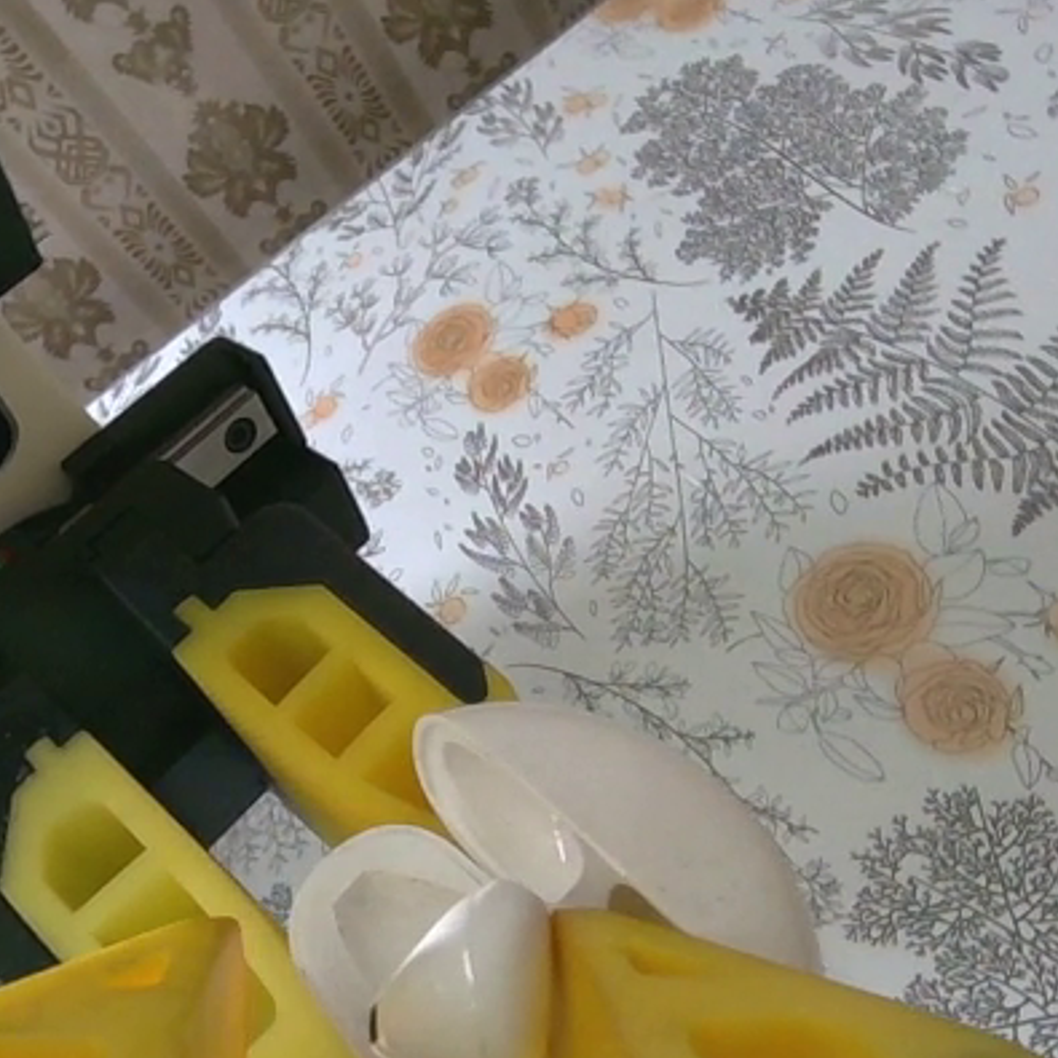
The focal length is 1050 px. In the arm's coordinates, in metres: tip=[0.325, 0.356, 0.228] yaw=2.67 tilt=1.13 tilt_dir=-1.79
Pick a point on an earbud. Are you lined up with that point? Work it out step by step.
Earbud: pixel (464, 984)
Going straight down, the gripper lands at: (401, 965)
Offset right in the image ≈ 0.009 m
Offset up in the image ≈ -0.004 m
Image right, in the arm's axes = (cos(yaw), sin(yaw)) = (cos(2.67), sin(2.67)) = (-0.891, 0.454)
Image up, in the arm's axes = (-sin(yaw), cos(yaw)) = (-0.454, -0.891)
Move = offset right · image right + offset up · image up = 0.009 · (-0.891, 0.454) + (-0.004) · (-0.454, -0.891) = (-0.006, 0.008) m
Goal = tip + move = (0.325, 0.356) + (-0.006, 0.008) = (0.319, 0.364) m
Length of the move = √((-0.006)² + 0.008²) = 0.010 m
Lined up (within 0.02 m)? 0.010 < 0.02, so yes
